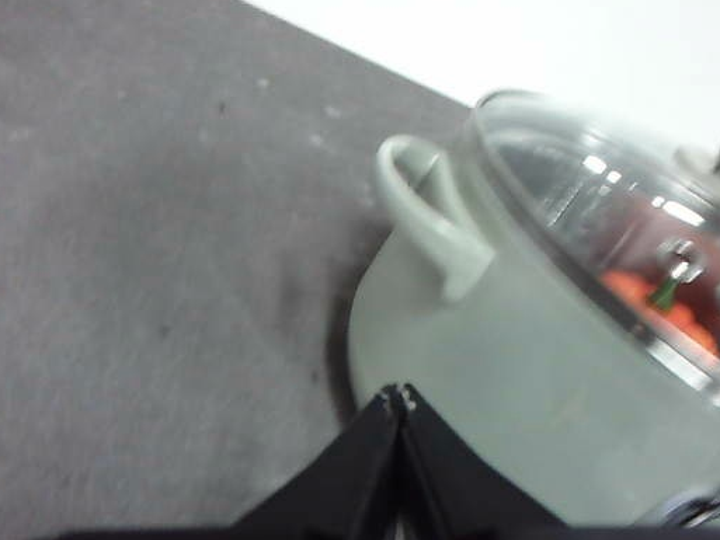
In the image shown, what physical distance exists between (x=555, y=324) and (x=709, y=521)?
0.258 feet

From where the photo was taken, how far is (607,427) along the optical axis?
0.202m

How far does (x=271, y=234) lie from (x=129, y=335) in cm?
12.7

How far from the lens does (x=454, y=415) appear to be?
0.240 metres

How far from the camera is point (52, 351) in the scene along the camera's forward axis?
0.265 meters

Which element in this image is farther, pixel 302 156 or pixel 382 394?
pixel 302 156

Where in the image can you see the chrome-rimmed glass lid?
(668, 240)

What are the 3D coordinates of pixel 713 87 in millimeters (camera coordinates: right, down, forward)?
(461, -239, 813)

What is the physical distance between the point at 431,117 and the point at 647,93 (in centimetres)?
32.0

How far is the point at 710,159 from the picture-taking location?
0.878ft

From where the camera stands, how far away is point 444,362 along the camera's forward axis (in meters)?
0.242

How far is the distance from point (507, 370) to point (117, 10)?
48.5 cm

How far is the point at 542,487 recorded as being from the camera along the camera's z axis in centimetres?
22.1

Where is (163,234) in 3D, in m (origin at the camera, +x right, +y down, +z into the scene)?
(-0.105, -0.019, 0.350)

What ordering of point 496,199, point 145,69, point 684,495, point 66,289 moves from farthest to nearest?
point 145,69
point 66,289
point 496,199
point 684,495

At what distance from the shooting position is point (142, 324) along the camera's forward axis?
0.296 m

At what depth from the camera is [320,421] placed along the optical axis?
29.7 centimetres

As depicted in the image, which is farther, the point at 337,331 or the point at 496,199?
the point at 337,331
